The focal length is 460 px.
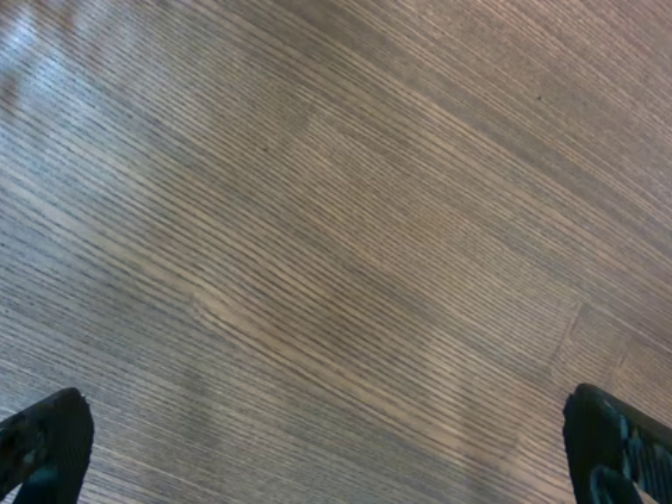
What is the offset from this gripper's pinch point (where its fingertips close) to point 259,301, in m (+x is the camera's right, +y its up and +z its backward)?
(-0.028, 0.014, -0.090)

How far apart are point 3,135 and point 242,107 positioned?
8.8cm

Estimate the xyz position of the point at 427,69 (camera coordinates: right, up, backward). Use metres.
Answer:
(0.042, 0.084, -0.211)

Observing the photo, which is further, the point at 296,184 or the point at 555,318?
the point at 555,318

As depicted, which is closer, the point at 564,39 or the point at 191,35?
the point at 191,35

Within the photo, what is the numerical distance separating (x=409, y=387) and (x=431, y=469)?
0.129 feet

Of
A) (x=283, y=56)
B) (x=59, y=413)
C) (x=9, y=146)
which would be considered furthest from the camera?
(x=283, y=56)

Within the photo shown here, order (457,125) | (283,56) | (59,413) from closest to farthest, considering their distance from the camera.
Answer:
(59,413), (283,56), (457,125)

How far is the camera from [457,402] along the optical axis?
208mm

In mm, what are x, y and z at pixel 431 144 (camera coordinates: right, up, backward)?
(44, 49, -210)

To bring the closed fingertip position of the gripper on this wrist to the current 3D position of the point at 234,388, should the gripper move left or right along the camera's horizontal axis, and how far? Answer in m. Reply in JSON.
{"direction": "left", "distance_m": 0.038}

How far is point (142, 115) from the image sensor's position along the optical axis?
0.175 m

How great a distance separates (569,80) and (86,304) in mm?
247

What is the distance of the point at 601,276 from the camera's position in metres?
0.234

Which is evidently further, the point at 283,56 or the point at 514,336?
the point at 514,336

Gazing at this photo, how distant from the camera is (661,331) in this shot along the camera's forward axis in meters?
0.243

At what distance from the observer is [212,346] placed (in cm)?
18.0

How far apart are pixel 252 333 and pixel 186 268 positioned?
3.7cm

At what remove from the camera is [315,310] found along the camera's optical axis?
0.629ft

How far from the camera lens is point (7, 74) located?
0.535 feet

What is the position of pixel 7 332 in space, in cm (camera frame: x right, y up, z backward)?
(-11.9, -2.9, -16.0)

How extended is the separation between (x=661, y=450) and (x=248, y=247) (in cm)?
14.7

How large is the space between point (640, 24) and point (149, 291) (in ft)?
0.932

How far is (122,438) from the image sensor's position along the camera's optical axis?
0.556ft

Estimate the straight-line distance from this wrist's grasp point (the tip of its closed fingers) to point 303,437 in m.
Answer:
0.103

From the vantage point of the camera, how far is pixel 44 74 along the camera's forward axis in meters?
0.166

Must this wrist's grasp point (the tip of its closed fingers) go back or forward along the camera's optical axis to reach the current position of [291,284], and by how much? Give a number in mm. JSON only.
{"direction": "forward", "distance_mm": 94}
